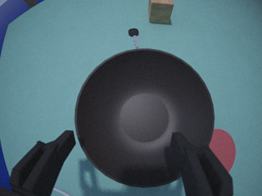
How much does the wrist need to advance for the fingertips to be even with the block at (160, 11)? 13.5cm
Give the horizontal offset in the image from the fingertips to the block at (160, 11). 5.9cm right
